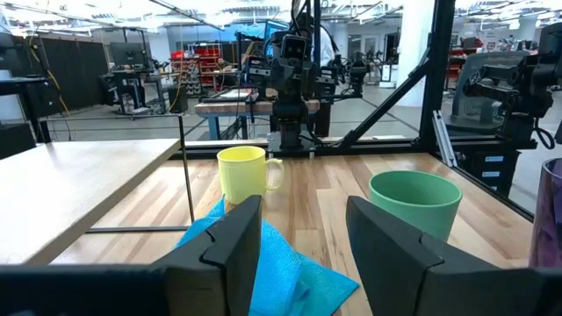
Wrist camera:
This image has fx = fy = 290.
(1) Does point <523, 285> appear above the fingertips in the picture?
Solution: no
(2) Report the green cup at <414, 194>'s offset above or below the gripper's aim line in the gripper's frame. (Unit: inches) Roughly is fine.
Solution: 4 in down
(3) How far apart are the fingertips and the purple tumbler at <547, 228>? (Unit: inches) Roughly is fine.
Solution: 9 in
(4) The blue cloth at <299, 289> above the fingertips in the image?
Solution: no
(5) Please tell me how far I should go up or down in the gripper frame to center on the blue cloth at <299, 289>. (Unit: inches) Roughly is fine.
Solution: 7 in down
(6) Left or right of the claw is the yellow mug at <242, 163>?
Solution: left
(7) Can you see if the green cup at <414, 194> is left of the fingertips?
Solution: no
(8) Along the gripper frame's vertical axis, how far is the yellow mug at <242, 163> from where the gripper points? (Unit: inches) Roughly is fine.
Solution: 4 in down
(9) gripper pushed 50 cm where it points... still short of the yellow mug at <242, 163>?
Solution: no
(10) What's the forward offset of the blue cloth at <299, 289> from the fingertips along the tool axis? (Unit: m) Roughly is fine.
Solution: 0.13 m
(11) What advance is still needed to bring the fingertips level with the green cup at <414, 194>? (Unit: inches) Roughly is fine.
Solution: 7 in
